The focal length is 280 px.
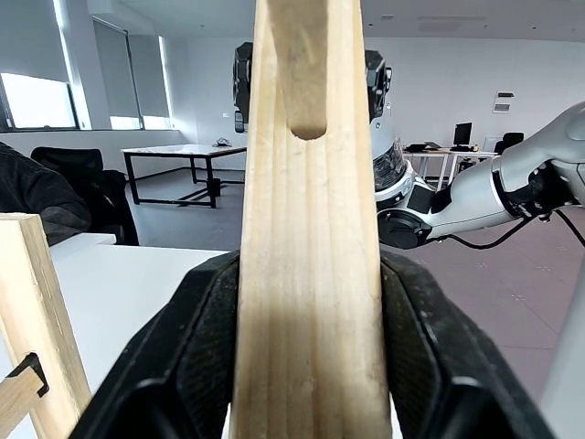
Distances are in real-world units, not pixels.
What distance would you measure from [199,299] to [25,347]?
20.2 cm

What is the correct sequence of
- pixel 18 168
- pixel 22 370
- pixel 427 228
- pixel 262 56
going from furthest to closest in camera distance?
pixel 18 168 > pixel 427 228 > pixel 22 370 > pixel 262 56

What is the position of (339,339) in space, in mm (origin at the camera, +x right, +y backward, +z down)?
(10, -70, 26)

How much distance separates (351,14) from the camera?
0.327 ft

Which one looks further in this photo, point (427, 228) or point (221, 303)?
point (427, 228)

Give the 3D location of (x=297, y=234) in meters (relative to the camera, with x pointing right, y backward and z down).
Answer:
(-0.001, -0.079, -0.001)

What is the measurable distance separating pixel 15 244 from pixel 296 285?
19.4 centimetres

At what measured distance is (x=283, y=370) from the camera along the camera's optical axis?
0.228 ft

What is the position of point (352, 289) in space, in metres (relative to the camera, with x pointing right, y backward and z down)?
(0.014, -0.073, 0.014)

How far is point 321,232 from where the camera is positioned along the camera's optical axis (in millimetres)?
78

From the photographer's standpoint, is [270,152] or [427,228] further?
[427,228]

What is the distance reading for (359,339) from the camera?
0.070 m

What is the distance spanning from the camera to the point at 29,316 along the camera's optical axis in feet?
0.574

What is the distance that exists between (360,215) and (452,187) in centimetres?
28.3

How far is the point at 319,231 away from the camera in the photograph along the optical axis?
7.9cm

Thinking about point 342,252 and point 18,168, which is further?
point 18,168

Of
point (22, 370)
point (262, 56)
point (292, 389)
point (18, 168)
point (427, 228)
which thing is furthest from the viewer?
point (18, 168)

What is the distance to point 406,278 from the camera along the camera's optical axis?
69 millimetres

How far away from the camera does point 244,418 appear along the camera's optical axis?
0.068m

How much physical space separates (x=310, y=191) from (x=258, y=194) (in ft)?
0.052

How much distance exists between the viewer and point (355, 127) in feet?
0.284

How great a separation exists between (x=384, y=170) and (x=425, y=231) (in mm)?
91

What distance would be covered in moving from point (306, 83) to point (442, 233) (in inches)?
11.51
